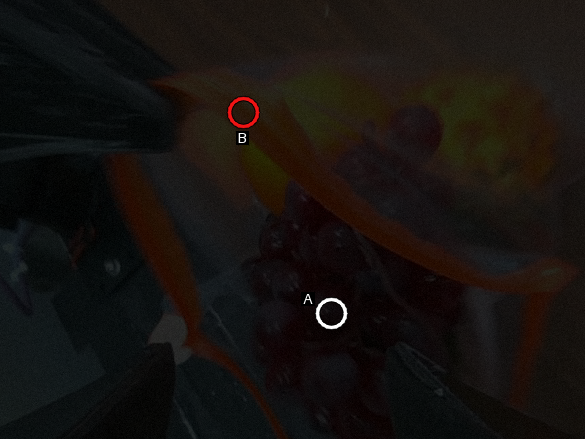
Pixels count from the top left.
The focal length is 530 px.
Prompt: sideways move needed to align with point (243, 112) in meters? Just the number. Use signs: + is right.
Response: -0.007

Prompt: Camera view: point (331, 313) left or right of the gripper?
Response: right

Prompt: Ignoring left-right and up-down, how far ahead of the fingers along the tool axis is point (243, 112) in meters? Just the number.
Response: 0.024

